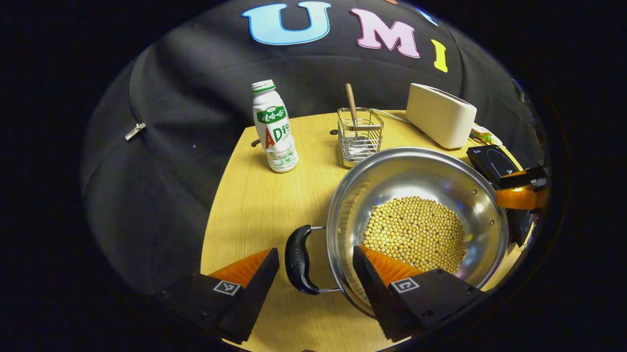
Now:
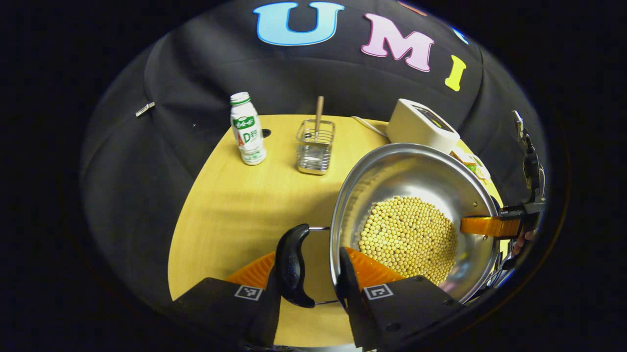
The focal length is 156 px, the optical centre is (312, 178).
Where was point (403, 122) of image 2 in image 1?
[422, 105]
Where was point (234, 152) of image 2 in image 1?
[255, 161]
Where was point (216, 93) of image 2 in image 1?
[215, 105]
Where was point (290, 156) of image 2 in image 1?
[326, 154]
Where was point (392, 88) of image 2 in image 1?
[394, 76]
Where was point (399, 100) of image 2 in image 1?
[413, 85]
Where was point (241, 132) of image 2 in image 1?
[270, 127]
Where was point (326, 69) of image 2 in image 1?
[329, 65]
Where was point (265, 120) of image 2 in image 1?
hidden
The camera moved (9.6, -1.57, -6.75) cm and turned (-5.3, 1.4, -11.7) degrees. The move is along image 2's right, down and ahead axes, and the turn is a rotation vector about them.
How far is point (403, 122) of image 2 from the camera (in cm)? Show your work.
Match in image 1: (422, 105)
Lens distortion: too large to triangulate
Estimated depth: about 38.1 cm
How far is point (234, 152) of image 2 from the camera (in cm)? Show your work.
Match in image 1: (255, 161)
Lens distortion: too large to triangulate
Estimated depth: about 39.7 cm
